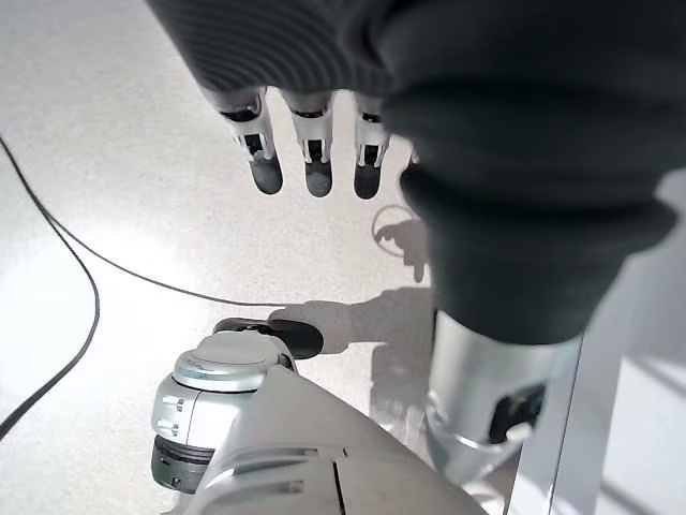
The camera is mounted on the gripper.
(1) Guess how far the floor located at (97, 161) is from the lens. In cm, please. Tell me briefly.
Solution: Estimated at 55.1 cm.
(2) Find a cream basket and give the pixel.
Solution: There isn't a cream basket in this view.
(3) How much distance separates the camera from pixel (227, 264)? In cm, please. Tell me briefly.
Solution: 59.8 cm from the camera.
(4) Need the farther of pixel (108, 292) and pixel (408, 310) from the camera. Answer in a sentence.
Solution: Pixel (408, 310) lies farther out.
